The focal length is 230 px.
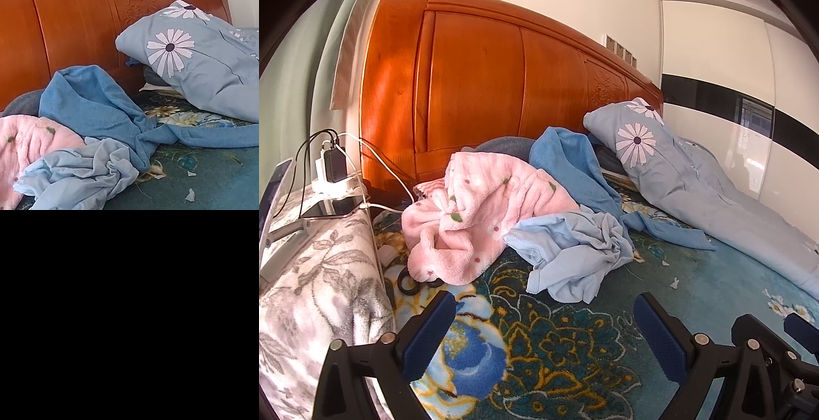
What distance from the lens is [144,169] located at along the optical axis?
362 millimetres

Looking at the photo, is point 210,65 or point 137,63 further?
point 137,63

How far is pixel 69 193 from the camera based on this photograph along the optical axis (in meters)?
0.273

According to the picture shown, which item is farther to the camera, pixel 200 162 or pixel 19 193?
pixel 200 162

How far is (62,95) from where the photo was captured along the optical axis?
0.452 meters

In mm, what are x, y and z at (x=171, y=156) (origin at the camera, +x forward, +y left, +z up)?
(419, -80, -97)

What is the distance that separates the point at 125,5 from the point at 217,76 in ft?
1.518

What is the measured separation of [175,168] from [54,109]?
249 mm

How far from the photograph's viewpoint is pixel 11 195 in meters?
0.323

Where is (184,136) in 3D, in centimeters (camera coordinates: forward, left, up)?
(44.9, -11.2, -6.2)

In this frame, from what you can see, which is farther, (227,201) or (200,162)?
(200,162)

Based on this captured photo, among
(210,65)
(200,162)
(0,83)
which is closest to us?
(200,162)

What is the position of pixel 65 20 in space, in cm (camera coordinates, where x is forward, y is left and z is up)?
(67.5, 20.1, 27.9)

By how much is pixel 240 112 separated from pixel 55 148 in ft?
1.409

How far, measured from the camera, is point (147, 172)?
379mm

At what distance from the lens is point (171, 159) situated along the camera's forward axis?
409mm

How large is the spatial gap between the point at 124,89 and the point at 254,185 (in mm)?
619

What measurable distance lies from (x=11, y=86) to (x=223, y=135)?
552 millimetres

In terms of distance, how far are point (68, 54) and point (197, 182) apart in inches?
21.61

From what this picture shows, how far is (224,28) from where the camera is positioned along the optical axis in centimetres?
75.7

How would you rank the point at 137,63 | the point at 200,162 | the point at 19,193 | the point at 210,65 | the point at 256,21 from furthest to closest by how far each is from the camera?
the point at 256,21, the point at 137,63, the point at 210,65, the point at 200,162, the point at 19,193

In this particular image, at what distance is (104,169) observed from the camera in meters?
0.320

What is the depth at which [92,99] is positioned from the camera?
1.654ft
